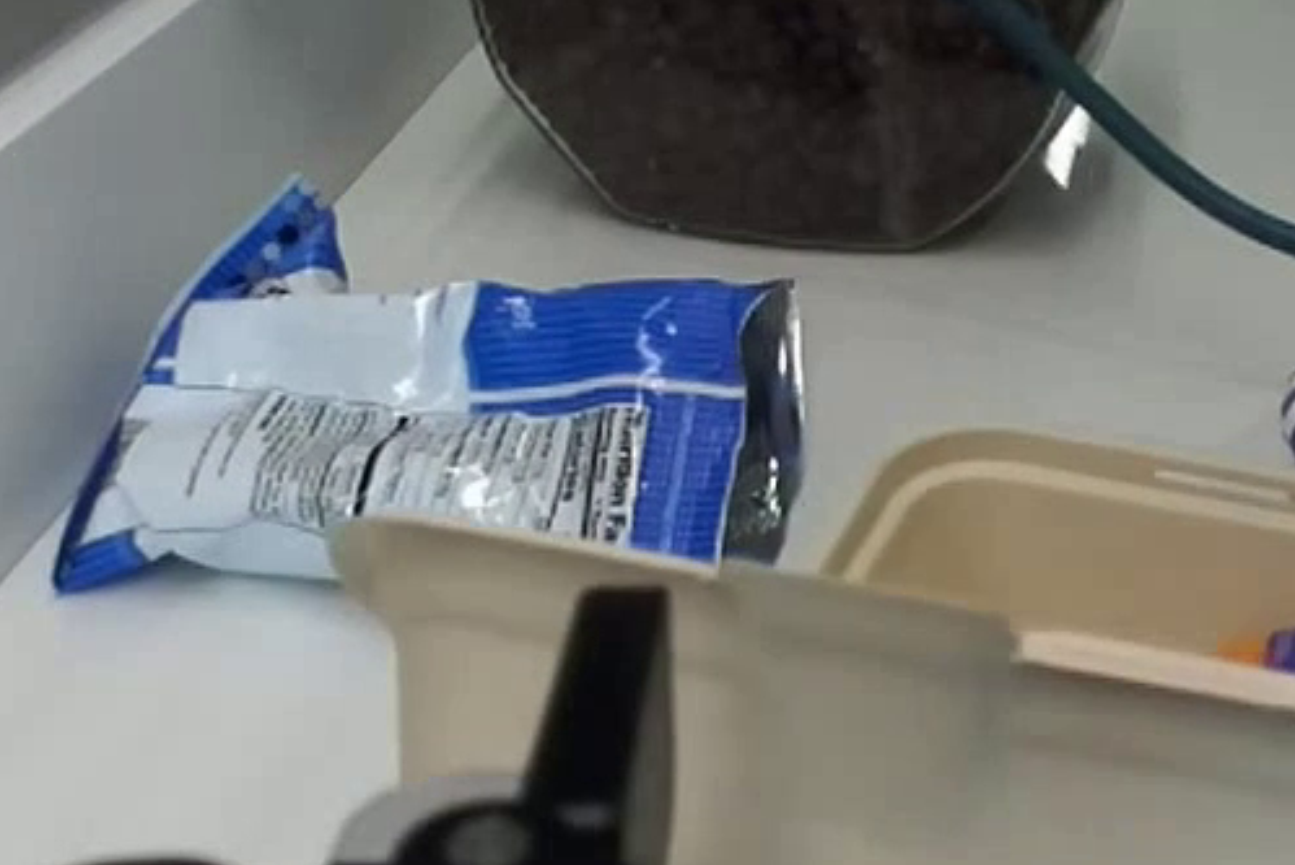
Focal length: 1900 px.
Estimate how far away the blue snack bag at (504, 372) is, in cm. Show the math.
Actual size: about 17.1 cm
Opposite edges: (135, 388), (797, 360)
Apparent size = sqrt((797 - 135)^2 + (388 - 360)^2) = 663 px
Depth = focal length * actual size / apparent size = 1900 * 17.1 / 663 = 49.0 cm
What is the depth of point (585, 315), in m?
0.477
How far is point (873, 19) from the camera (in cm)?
58.7
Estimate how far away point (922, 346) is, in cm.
59.1
